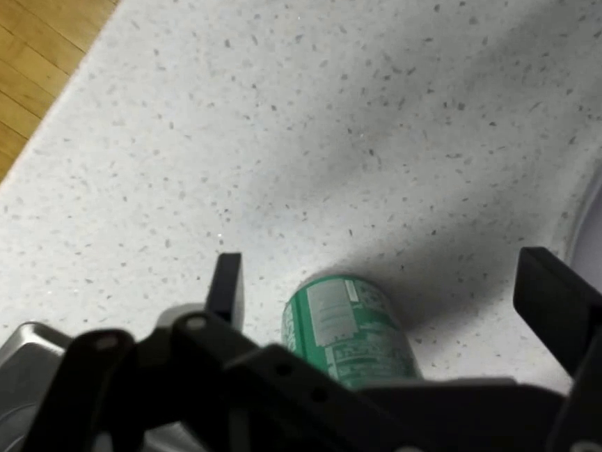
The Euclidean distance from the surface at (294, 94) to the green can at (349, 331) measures 0.099m.
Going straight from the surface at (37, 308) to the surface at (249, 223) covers 0.115m.
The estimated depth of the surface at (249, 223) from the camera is 0.234m.
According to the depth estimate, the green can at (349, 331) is 0.203m from the camera.
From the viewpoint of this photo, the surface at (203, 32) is 0.195m away.
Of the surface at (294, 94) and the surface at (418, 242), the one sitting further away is the surface at (418, 242).
